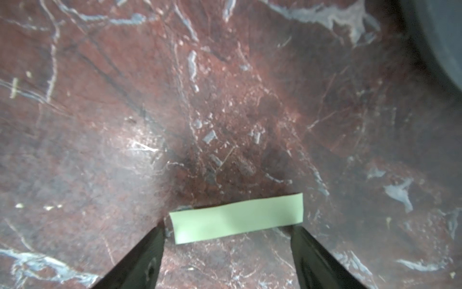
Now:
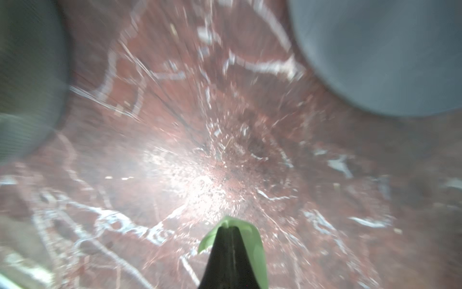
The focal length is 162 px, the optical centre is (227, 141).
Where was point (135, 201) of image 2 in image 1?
[73, 241]
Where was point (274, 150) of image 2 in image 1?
[305, 168]
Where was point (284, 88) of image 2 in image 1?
[338, 61]
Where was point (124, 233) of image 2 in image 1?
[62, 282]
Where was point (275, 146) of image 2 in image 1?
[306, 163]
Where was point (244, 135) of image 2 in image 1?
[256, 143]
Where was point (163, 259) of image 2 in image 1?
out of view
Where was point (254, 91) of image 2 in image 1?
[282, 63]
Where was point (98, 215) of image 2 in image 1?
[14, 260]
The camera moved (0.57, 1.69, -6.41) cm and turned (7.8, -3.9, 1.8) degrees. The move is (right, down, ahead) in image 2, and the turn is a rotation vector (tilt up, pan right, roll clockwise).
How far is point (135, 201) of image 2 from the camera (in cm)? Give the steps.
In image 1: (73, 241)
Lens distortion: small, but non-square pixels can throw off triangulation
Depth by eye ≈ 15.9 cm
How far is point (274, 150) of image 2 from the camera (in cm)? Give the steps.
In image 1: (305, 168)
Lens distortion: small
With the camera's turn undone = (305, 168) rotated by (-7.8, 3.9, -1.8) degrees = (323, 190)
Parallax in x = 323 - 274 = 49 px
Pixels from centre = 323 - 227 = 96 px
Depth = (focal length × move right - pixels from centre × move ahead) / parallax = (162 × 0.57 - 96 × (-6.41)) / 49 = (92.34 - (-615.36)) / 49 = 707.7 / 49 = 14.4 cm
